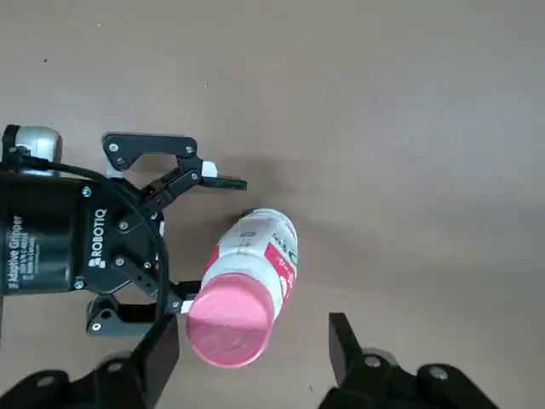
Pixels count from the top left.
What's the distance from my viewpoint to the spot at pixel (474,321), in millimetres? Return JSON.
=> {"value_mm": 341}
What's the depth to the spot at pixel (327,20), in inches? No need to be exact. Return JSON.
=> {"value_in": 13}
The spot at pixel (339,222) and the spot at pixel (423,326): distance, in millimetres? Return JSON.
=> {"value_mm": 142}
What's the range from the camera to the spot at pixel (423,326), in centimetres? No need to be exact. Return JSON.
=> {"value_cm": 34}
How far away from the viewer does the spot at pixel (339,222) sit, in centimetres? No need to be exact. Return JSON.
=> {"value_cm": 34}
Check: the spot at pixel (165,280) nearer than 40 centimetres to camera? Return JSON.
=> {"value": true}
